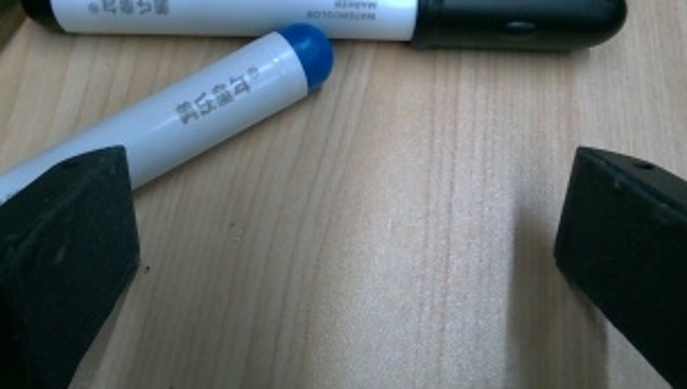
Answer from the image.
### Point (642, 353) vs point (493, 231), which is nearer the lens?
Point (642, 353).

